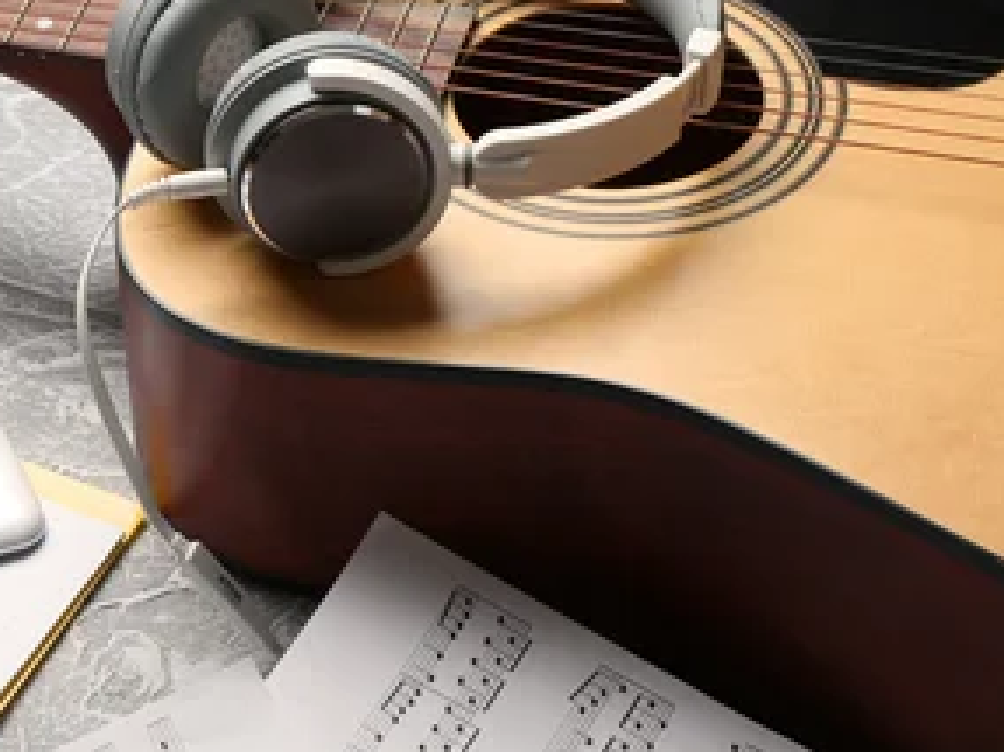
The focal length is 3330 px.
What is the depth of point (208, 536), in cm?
109.2
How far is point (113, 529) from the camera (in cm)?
110.0
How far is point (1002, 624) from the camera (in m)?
0.954
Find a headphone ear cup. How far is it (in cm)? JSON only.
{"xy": [334, 152], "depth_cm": 98.8}
